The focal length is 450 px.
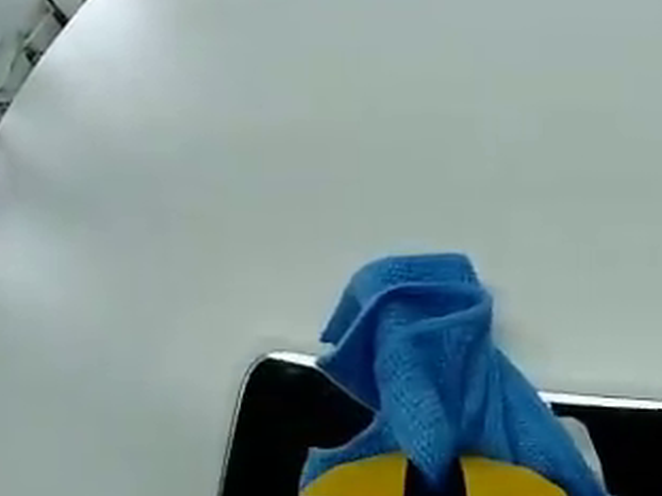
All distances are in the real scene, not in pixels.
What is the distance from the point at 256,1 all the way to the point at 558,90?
251mm

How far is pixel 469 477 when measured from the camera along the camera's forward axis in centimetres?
8.5

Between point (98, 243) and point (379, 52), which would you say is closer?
point (379, 52)

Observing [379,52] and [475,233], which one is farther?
[379,52]

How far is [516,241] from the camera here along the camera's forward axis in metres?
0.149

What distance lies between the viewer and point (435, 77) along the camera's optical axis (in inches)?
7.83

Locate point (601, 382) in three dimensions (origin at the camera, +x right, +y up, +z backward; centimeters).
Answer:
(8.3, -4.3, -11.7)

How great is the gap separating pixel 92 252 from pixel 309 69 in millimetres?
172

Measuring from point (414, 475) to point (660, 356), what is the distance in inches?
3.53

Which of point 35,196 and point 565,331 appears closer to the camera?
point 565,331

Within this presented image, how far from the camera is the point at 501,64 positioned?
0.613ft

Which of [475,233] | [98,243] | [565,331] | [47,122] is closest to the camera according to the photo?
[565,331]

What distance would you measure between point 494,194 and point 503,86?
0.059 meters

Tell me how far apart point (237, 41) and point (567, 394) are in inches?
11.60

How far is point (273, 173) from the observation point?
21.2cm

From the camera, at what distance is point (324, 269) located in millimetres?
177

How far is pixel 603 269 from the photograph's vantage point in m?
0.131

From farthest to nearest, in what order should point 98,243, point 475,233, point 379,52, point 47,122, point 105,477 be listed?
point 47,122 > point 98,243 > point 379,52 > point 105,477 > point 475,233

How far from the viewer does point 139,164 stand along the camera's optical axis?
271 mm

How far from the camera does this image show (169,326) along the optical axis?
0.656 feet

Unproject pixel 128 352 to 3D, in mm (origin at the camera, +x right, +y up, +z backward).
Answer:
(-104, -51, -205)

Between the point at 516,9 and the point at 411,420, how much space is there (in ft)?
0.701

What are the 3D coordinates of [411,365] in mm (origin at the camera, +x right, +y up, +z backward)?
(18, -27, -99)
